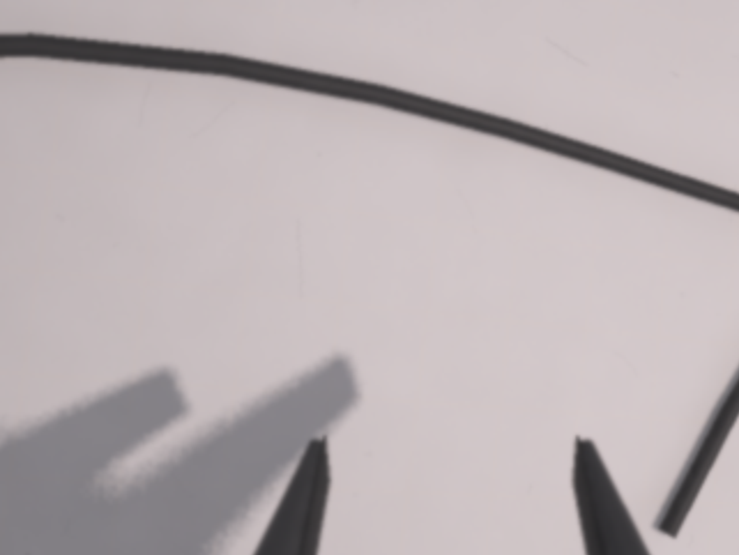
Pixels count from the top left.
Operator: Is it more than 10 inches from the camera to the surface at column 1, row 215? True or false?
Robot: false
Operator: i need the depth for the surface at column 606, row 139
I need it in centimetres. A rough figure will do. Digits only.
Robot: 21
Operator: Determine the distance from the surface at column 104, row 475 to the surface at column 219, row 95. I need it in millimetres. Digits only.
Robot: 87
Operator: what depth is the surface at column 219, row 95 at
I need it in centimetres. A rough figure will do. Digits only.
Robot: 19
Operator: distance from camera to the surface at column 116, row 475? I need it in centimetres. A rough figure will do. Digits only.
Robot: 18
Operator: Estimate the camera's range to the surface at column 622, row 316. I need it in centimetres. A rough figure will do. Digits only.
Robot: 21
